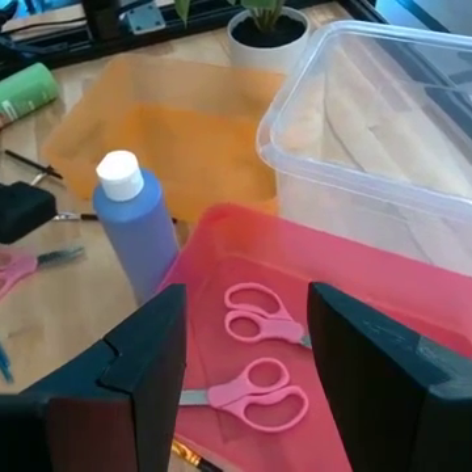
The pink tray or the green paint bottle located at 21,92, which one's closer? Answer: The pink tray
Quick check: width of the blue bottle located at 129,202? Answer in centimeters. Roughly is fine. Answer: 5 centimetres
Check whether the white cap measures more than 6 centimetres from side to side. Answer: Nope
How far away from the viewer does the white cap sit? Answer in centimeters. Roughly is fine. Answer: 27 centimetres
